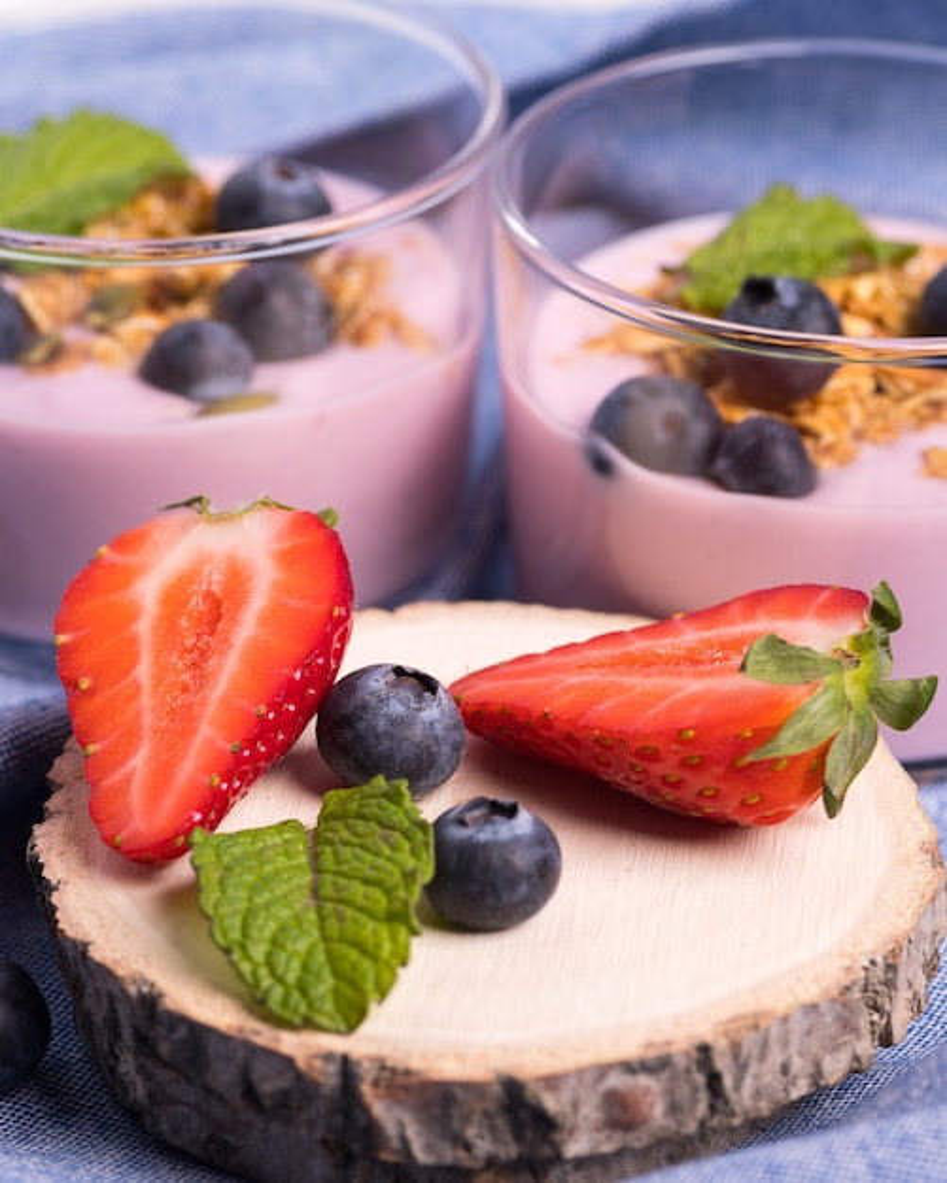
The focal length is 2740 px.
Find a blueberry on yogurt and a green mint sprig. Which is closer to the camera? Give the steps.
Blueberry on yogurt: at (658, 426), depth ≈ 33.6 cm
Green mint sprig: at (320, 904), depth ≈ 27.3 cm
Comparison: 27.3 < 33.6
Closer: green mint sprig
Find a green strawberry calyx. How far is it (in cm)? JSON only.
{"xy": [842, 696], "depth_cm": 28.1}
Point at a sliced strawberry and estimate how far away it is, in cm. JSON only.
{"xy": [711, 702], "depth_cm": 28.6}
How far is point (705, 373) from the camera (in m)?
0.340
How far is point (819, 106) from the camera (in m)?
0.425
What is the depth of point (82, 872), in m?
0.287
